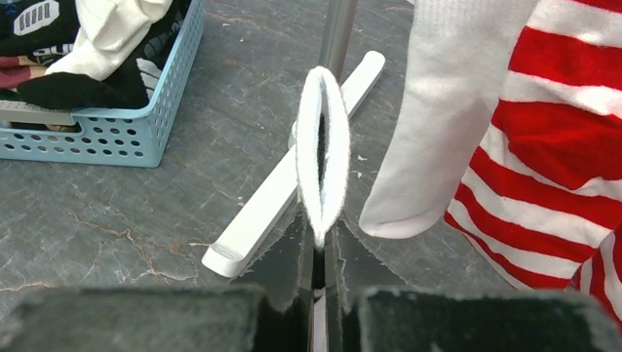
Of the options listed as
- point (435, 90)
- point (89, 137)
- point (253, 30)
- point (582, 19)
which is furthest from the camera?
point (253, 30)

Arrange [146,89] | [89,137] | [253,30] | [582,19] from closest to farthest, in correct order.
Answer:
[582,19], [89,137], [146,89], [253,30]

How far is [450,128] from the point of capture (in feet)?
0.794

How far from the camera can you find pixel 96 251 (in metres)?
0.367

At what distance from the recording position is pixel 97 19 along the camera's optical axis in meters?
0.398

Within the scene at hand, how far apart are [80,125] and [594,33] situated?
0.380m

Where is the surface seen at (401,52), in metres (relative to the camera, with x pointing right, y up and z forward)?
(0.136, 0.186, 0.623)

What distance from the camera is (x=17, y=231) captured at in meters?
0.371

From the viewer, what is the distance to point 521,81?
0.565ft

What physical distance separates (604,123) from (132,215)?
1.208 ft

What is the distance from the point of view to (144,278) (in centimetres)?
35.4

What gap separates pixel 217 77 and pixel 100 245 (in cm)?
25.7

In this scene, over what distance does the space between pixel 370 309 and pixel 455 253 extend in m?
0.397

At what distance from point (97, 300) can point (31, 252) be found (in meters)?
0.395

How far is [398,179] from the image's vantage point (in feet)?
0.888

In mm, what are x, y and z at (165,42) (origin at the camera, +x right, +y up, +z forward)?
(-154, 142, 447)

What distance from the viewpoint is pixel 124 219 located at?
0.389 meters

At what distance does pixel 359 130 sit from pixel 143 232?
26.0 cm

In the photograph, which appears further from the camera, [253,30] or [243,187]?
[253,30]

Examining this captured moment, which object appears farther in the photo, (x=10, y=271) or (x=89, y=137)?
(x=89, y=137)

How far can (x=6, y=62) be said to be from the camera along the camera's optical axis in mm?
414

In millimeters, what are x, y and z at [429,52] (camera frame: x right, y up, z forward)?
(62, 65, 216)

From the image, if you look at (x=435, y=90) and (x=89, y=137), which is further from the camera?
(x=89, y=137)
